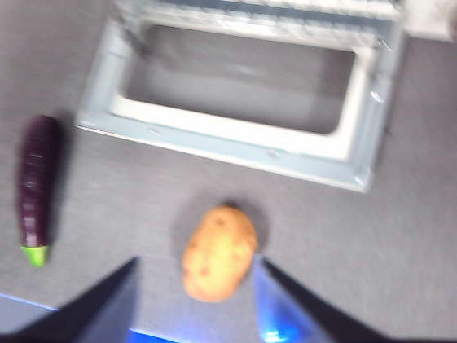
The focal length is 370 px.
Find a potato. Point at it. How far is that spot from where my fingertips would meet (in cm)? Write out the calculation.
Where the fingertips would meet: pixel (202, 265), depth ~ 13.4 cm
Potato: pixel (222, 244), depth ~ 34.6 cm
Forward = object depth - fingertip depth = 34.6 - 13.4 = 21.2 cm
Right of the fingertips ~ 1.9 cm
Down from the fingertips ~ 2.2 cm
Total distance = sqrt(forward**2 + right**2 + down**2) = sqrt(21.2**2 + 1.9**2 + 2.2**2) = 21.4 cm
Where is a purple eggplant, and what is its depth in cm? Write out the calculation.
Pixel: (41, 147)
Edge pixels: (26, 254), (45, 115)
Apparent size = sqrt((45 - 26)**2 + (254 - 115)**2) = 140 px
Real size ~ 15.5 cm
Distance from the camera = focal length * real size / apparent size = 370 * 15.5 / 140 = 41.0 cm
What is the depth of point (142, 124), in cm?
37.7
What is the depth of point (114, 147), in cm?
42.6
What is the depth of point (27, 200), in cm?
39.6
